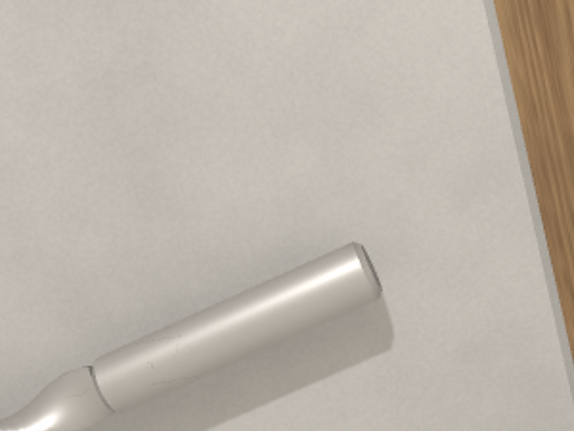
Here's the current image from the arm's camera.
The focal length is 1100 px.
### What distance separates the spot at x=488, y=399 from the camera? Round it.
around 0.21m

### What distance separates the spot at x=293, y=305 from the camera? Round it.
around 0.20m

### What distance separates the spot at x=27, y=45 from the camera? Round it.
around 0.19m

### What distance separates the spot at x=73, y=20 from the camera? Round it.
around 0.19m

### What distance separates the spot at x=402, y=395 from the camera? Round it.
around 0.21m

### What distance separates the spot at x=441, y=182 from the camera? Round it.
around 0.20m

